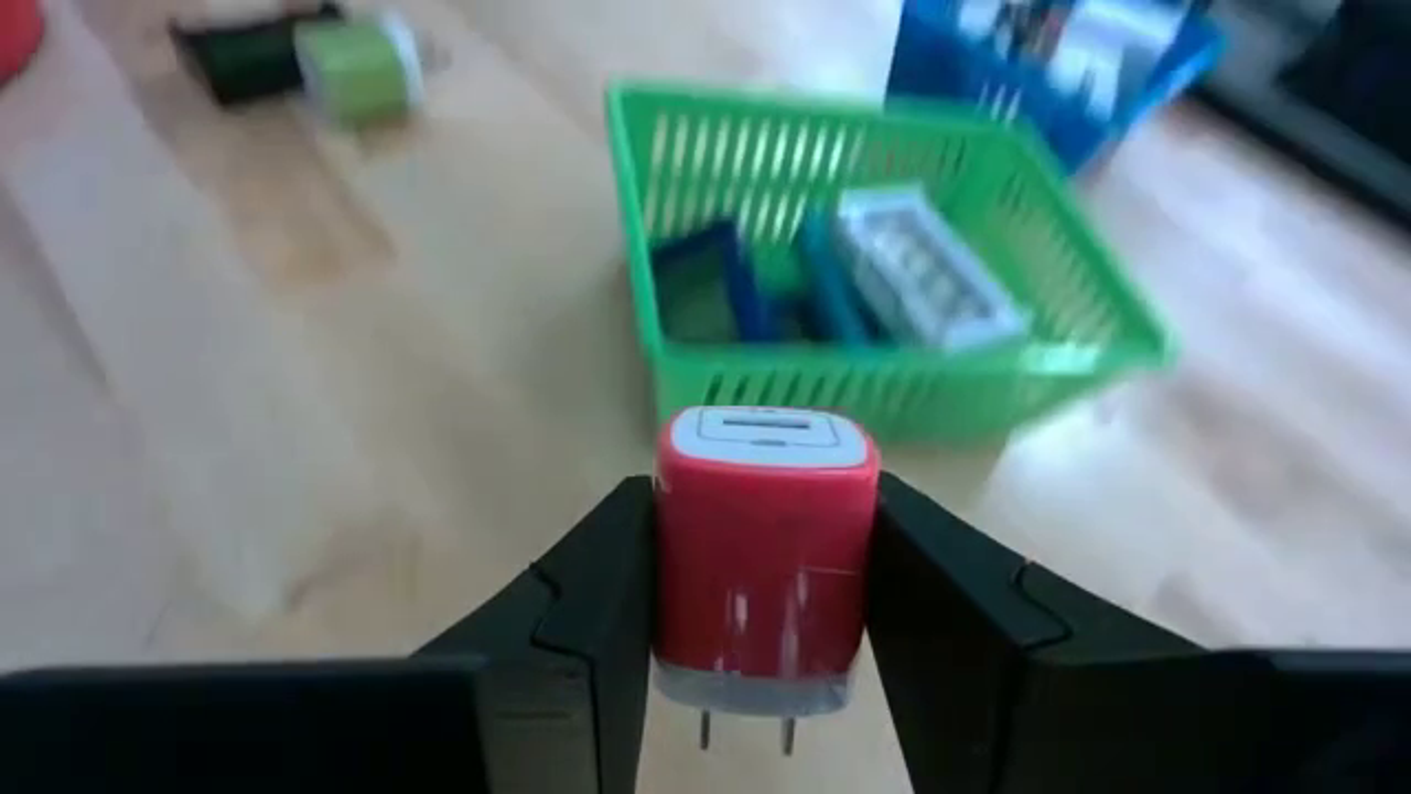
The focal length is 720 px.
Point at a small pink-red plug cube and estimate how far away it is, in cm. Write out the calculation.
Pixel: (768, 561)
Endpoints: (761, 712), (769, 408)
Apparent span = sqrt((769 - 761)^2 + (712 - 408)^2) = 304 px
Actual span ≈ 4.1 cm
Distance = focal length * actual span / apparent span = 720 * 4.1 / 304 = 9.7 cm
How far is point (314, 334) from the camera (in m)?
0.215
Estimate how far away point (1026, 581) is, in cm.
7.0
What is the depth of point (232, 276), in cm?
22.1
